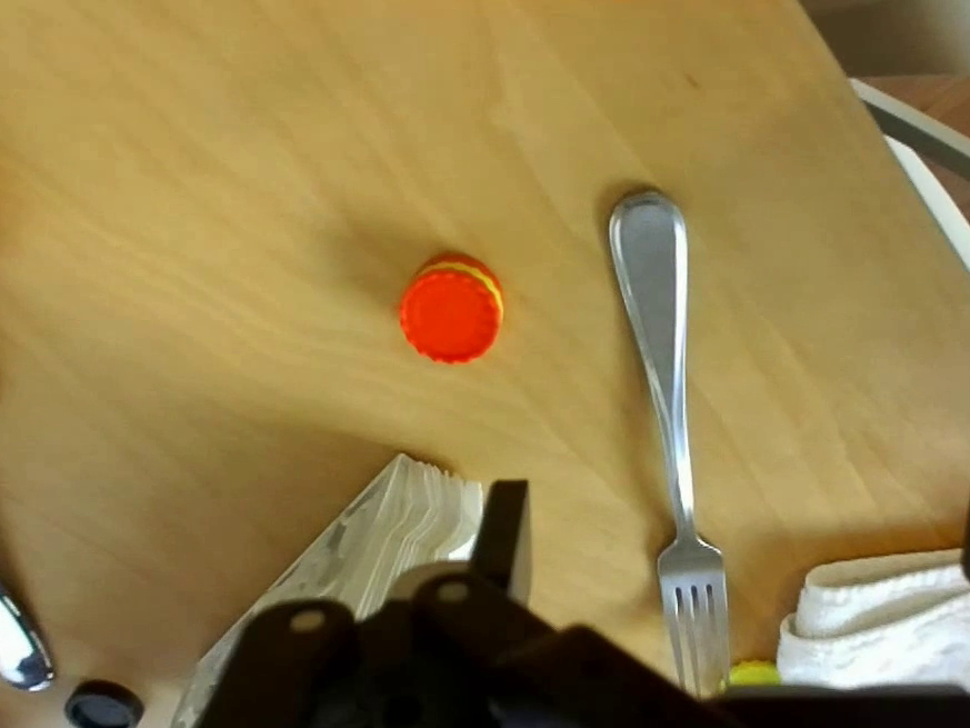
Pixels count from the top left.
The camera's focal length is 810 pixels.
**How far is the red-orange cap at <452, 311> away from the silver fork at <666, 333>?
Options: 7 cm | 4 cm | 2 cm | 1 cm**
7 cm

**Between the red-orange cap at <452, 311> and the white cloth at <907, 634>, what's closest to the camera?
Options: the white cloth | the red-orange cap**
the red-orange cap

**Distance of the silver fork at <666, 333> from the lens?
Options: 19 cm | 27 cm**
27 cm

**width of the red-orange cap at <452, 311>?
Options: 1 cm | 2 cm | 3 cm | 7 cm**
3 cm

